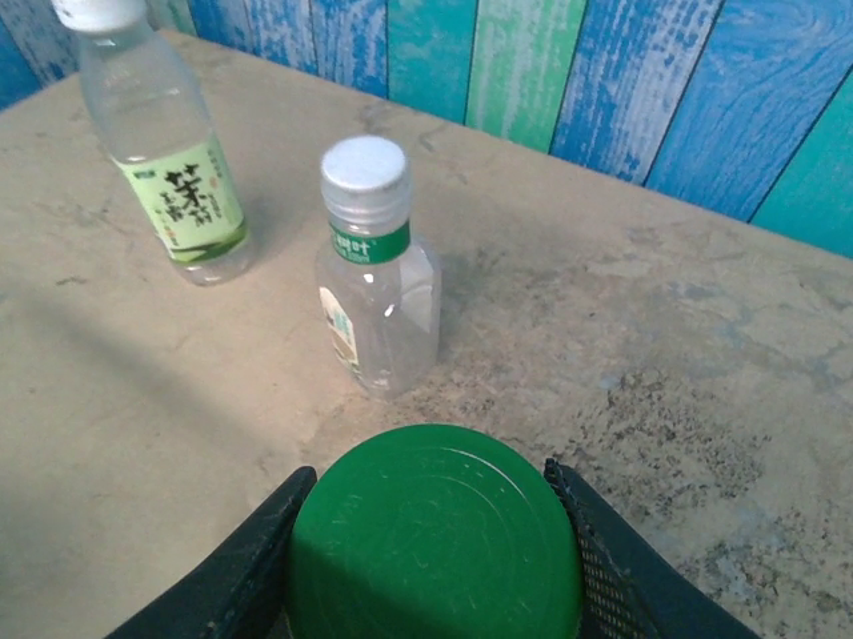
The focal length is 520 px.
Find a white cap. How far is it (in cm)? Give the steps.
Position in the image: (365, 167)
Opposite edges: (323, 179), (411, 179)
Span in the image = 411 − 323 = 88 px
Real span ≈ 3.8 cm
Depth = focal length × real span ÷ span in the image = 520 × 3.8 ÷ 88 = 22.5 cm
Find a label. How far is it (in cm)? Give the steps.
Position in the image: (184, 192)
Opposite edges: (148, 215), (233, 187)
Span in the image = √((233 − 148)² + (215 − 187)²) = 89 px
Real span ≈ 5.5 cm
Depth = focal length × real span ÷ span in the image = 520 × 5.5 ÷ 89 = 32.1 cm
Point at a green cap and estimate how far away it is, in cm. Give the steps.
Position in the image: (431, 533)
Opposite edges: (293, 531), (572, 531)
Span in the image = 572 − 293 = 279 px
Real span ≈ 3.8 cm
Depth = focal length × real span ÷ span in the image = 520 × 3.8 ÷ 279 = 7.1 cm
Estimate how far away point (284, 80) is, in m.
0.571
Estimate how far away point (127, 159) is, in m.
0.296
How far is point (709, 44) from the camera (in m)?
0.386
